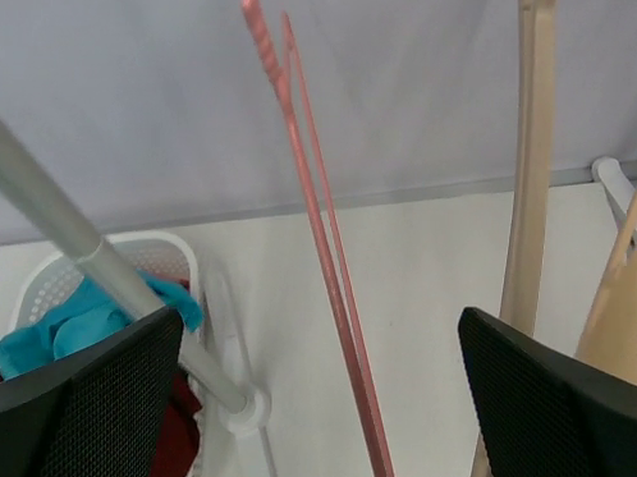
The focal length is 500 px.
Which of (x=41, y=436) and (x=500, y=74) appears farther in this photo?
(x=500, y=74)

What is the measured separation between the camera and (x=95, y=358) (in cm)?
10.0

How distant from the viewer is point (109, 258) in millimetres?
267

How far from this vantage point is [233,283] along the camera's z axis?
26.42 inches

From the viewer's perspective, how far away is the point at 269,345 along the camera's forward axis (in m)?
0.616

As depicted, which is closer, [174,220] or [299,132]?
[299,132]

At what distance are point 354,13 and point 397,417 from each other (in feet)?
1.365

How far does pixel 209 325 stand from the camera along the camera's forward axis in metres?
0.618

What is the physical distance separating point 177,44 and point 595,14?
0.400 m

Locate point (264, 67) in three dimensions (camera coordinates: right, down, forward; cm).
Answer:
(-5.5, -17.3, 51.3)

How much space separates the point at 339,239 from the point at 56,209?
46.3cm

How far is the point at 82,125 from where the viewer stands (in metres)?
0.577

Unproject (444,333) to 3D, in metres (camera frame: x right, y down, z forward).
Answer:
(0.148, 0.111, 0.581)

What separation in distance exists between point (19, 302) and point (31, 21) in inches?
13.29

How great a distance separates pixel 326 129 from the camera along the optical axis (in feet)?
1.944

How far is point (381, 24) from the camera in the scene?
18.77 inches

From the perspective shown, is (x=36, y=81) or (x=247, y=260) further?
(x=247, y=260)
